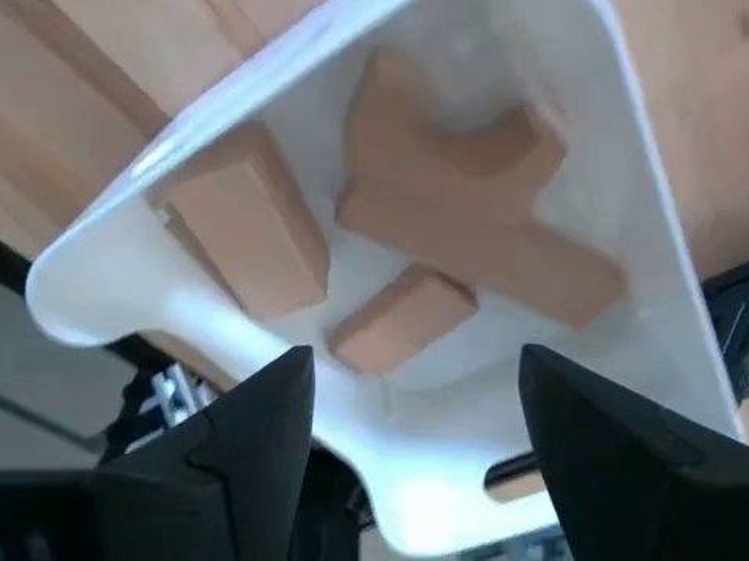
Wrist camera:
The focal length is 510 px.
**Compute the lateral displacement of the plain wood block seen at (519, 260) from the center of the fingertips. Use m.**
right: 0.046

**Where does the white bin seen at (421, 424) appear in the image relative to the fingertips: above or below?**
below

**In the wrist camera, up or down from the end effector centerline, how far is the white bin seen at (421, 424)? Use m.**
down: 0.106

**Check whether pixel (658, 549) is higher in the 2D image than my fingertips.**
no

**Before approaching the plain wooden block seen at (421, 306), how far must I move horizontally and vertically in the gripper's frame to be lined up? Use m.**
right: 0.010 / down: 0.030

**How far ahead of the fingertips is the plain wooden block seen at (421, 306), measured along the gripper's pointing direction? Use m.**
0.101

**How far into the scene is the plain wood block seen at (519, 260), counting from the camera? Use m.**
0.198

